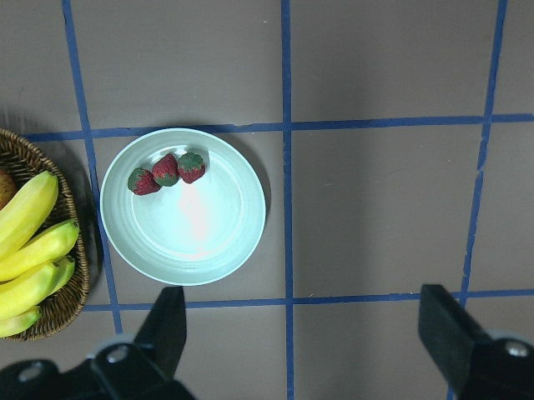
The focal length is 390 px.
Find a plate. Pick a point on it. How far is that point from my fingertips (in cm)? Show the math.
Where the fingertips would meet: at (301, 293), depth ≈ 15.9 cm
Plate: at (193, 242), depth ≈ 49.9 cm
Ahead = object depth - fingertip depth = 49.9 - 15.9 = 34.0 cm
Right of the fingertips ≈ -11.4 cm
Down from the fingertips ≈ 1.7 cm
Straight-line distance = sqrt(ahead^2 + right^2 + down^2) = sqrt(34.0^2 + (-11.4)^2 + 1.7^2) = 35.9 cm
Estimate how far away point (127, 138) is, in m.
0.467
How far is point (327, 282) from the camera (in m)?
0.527
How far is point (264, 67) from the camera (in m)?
0.444
